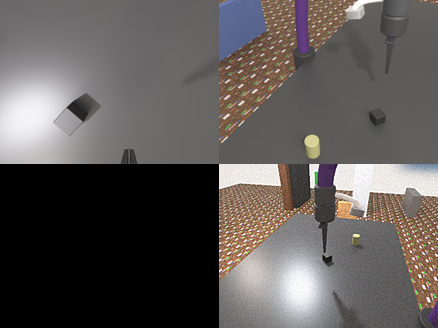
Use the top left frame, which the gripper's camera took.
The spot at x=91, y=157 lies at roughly 293 millimetres from the camera.
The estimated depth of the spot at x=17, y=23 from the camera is 265 millimetres.
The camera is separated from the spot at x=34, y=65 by 274 millimetres.
